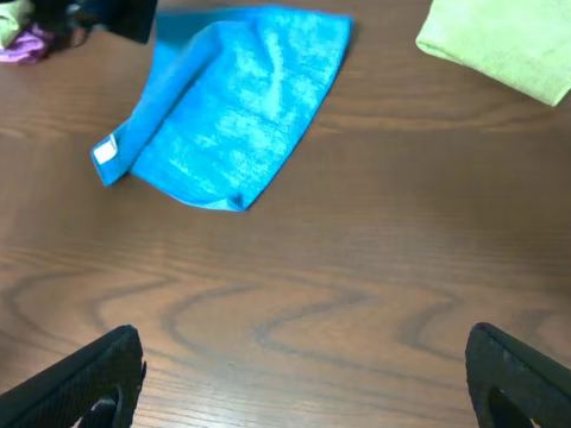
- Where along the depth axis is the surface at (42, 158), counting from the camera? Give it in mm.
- 524 mm
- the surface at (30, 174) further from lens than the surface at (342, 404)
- Yes
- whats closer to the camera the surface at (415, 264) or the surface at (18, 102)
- The surface at (415, 264)
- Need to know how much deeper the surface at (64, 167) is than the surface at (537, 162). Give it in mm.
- 138 mm
